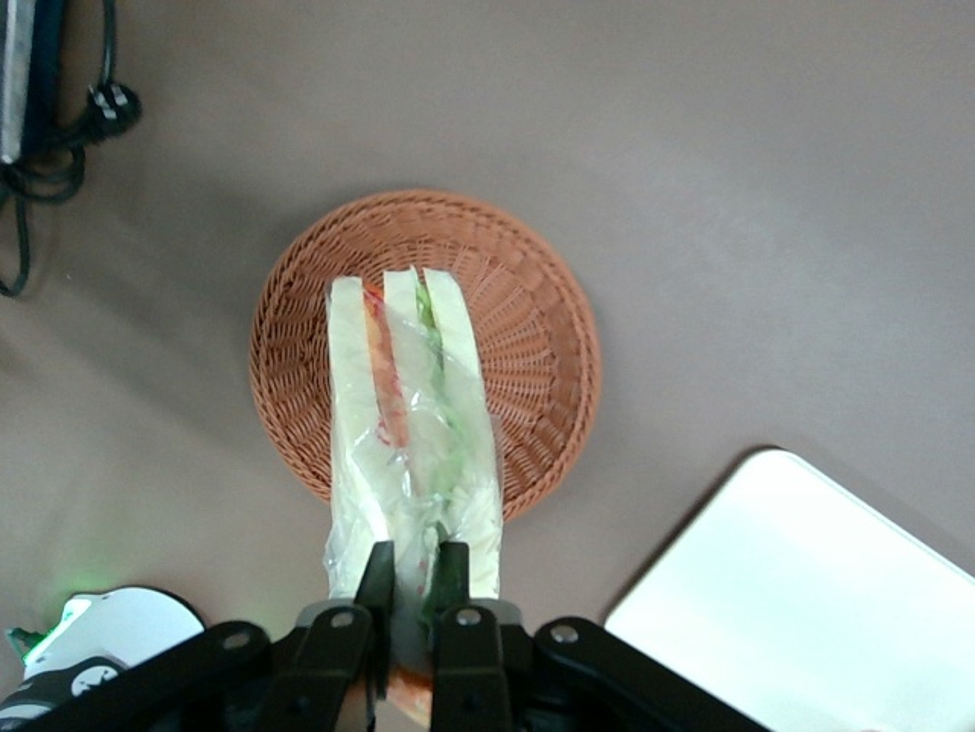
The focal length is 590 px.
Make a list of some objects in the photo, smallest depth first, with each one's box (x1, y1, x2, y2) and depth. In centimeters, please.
- brown wicker basket: [250, 191, 600, 518]; 51.5 cm
- white rectangular board: [606, 450, 975, 732]; 57.0 cm

